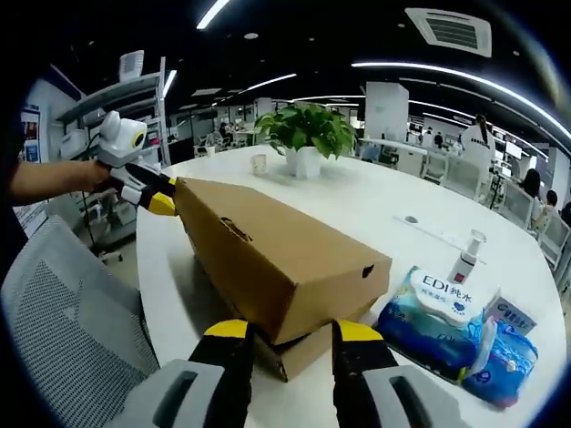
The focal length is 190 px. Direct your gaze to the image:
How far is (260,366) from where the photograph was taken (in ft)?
0.524

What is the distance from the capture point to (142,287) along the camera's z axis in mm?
258

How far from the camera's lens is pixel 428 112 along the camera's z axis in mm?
4384

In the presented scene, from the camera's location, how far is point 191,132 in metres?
5.736

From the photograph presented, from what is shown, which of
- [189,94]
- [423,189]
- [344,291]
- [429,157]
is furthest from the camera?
[189,94]

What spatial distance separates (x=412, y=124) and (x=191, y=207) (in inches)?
273.51

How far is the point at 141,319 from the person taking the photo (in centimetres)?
20.6

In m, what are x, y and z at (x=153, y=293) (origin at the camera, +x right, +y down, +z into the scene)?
(-0.225, 0.127, 0.248)

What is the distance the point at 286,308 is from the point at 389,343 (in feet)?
0.640

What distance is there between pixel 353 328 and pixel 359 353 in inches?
0.91

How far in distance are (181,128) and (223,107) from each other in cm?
165.5

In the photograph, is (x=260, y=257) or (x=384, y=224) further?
(x=384, y=224)

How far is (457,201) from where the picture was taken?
0.585m

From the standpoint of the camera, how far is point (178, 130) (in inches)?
218.36

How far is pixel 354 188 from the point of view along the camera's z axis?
64.5 cm

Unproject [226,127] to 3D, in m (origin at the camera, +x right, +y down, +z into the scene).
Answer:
(-1.965, -2.888, 5.749)

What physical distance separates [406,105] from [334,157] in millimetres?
5169

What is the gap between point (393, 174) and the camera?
34.16 inches

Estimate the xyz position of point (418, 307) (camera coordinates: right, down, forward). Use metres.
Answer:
(0.141, 0.096, 0.150)

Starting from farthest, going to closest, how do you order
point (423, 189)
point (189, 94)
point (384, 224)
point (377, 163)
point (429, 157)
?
point (189, 94) > point (377, 163) > point (429, 157) > point (423, 189) > point (384, 224)

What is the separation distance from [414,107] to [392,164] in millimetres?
3281

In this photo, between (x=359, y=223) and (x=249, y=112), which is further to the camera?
(x=249, y=112)

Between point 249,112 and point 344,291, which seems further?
point 249,112
